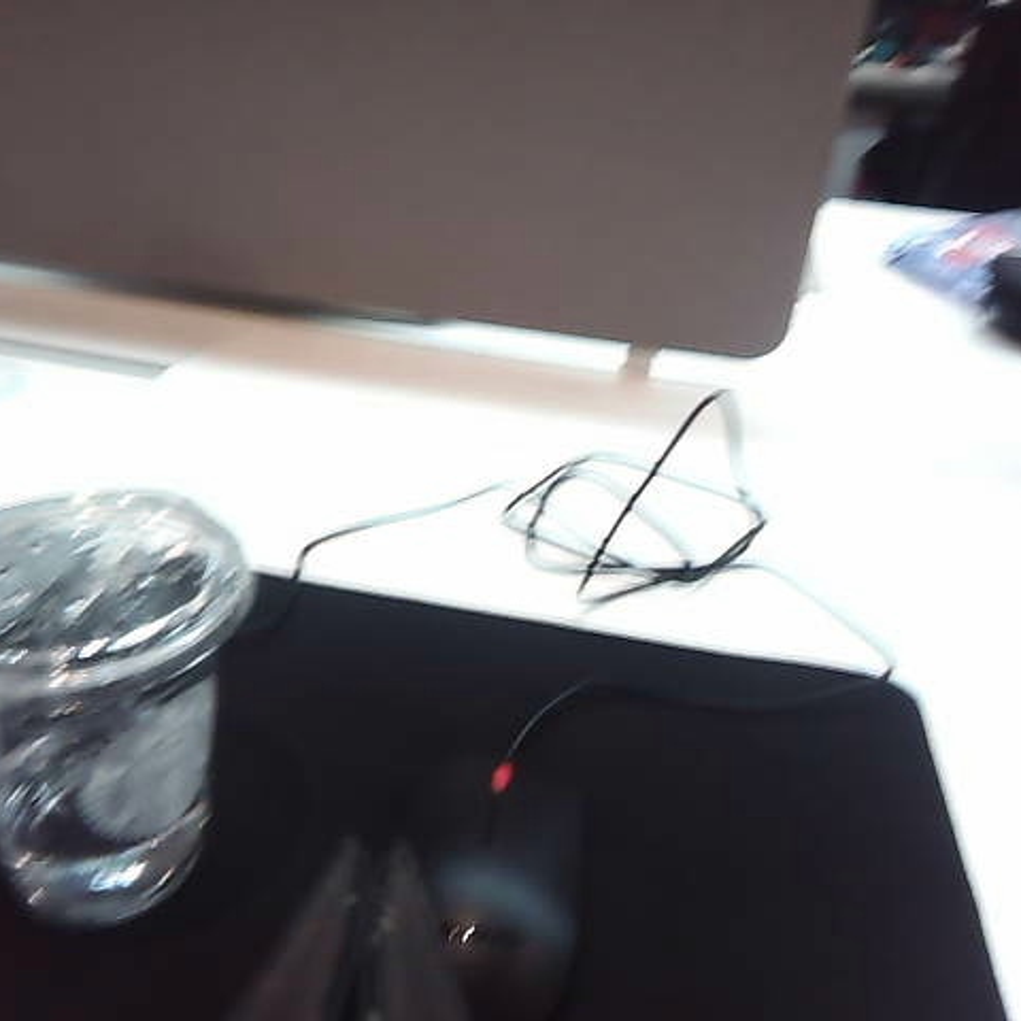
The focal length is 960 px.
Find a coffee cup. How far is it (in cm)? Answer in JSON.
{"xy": [77, 703], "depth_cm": 24.0}
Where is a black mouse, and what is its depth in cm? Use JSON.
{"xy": [503, 883], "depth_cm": 28.1}
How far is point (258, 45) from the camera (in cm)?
67.8
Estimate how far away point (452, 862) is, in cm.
29.0
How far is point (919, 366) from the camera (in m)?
0.785
